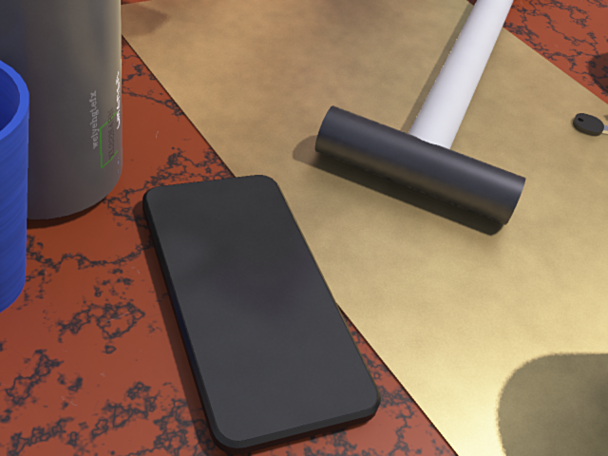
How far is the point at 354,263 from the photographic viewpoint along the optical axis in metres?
0.352

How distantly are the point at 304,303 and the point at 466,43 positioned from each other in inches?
9.56

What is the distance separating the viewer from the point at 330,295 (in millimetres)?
324

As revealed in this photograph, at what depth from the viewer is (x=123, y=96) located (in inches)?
16.40

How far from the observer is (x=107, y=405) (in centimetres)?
27.9

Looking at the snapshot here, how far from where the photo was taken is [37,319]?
11.84 inches

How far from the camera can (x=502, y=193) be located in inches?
14.71

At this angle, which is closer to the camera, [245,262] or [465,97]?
[245,262]

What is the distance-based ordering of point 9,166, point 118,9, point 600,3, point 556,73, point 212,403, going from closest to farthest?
point 9,166 → point 212,403 → point 118,9 → point 556,73 → point 600,3

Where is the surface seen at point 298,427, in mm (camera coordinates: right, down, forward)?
(-2, 75, 275)

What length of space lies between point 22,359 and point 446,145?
0.241 meters

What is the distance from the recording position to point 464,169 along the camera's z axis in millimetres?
378

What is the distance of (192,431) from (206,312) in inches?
2.02

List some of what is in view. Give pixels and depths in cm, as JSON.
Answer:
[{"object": "phone", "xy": [256, 314], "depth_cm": 30.9}]

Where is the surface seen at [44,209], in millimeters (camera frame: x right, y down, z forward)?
(-117, -8, 328)

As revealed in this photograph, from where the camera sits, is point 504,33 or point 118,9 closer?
point 118,9

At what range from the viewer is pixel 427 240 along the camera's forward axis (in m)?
0.372

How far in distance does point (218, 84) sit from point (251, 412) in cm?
22.8
